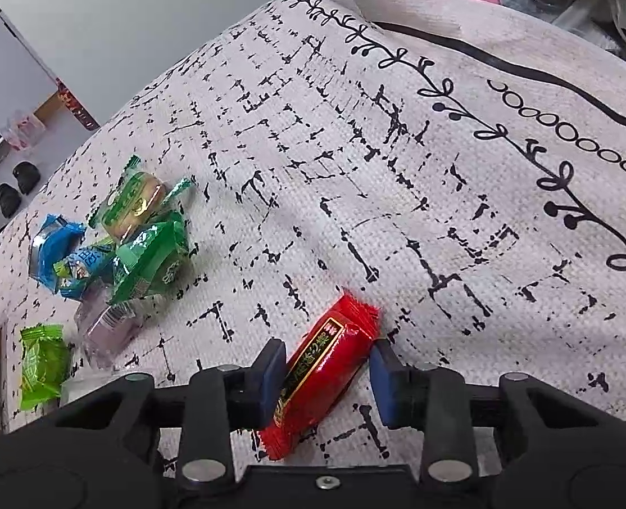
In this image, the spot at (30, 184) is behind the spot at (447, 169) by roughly 55.1 inches.
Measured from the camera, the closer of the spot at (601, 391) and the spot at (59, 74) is the spot at (601, 391).
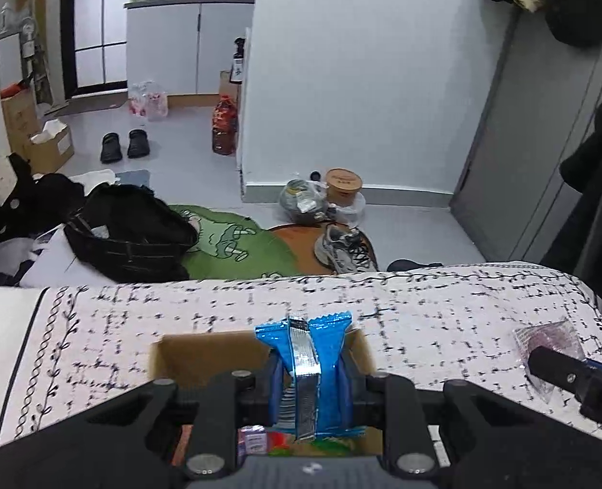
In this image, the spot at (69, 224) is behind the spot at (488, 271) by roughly 14.7 inches.
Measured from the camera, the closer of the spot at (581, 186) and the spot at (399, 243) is the spot at (581, 186).
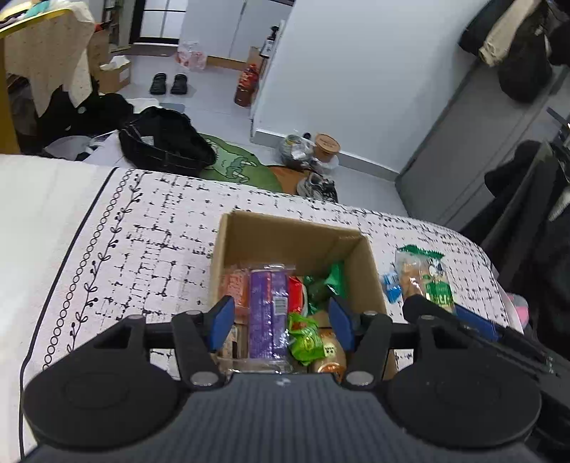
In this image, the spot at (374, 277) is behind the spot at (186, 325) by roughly 6.6 inches.
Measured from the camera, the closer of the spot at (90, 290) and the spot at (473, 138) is the spot at (90, 290).
